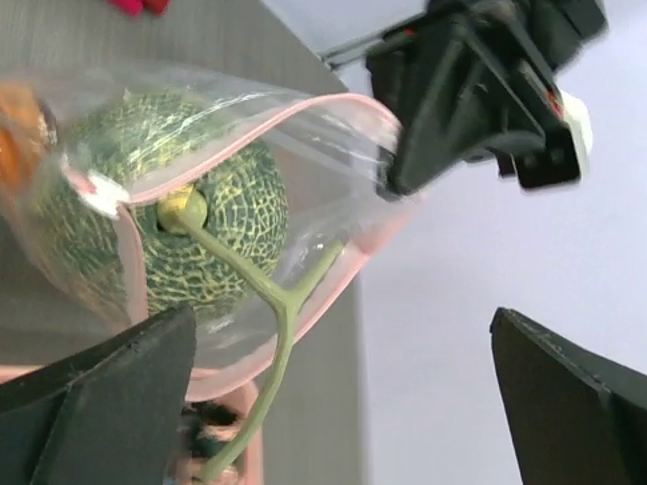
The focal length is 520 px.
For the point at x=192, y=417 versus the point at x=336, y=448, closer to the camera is the point at x=192, y=417.
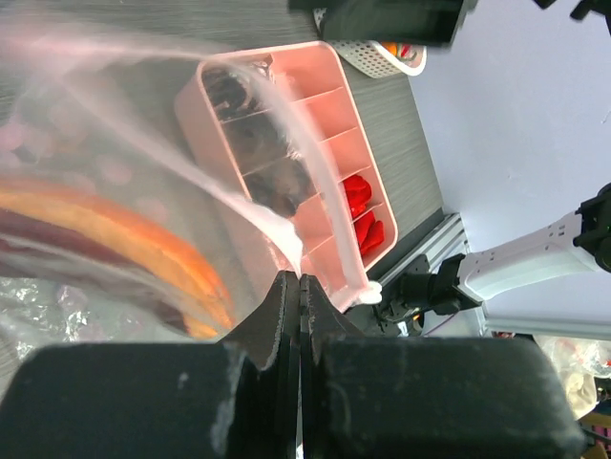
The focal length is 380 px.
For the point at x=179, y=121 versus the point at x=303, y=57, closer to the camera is the point at x=179, y=121.
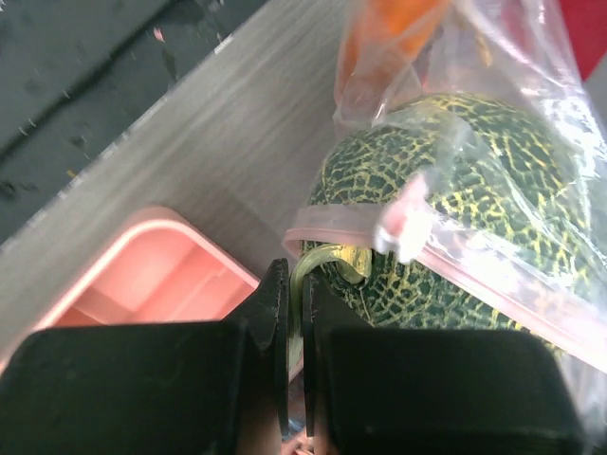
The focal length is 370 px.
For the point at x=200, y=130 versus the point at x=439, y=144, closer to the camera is the point at x=439, y=144.
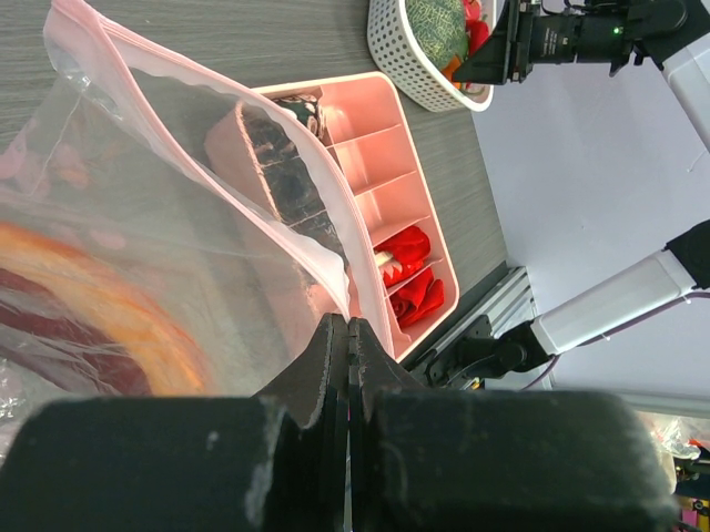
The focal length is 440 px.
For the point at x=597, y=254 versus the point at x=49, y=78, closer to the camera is the point at x=49, y=78.
